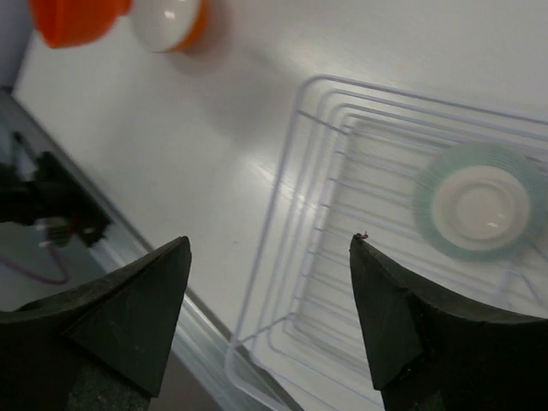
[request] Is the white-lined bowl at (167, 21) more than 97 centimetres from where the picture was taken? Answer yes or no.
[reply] No.
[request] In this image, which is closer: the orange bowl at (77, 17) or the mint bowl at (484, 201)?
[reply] orange bowl
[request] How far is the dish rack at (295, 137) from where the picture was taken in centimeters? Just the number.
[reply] 41.1
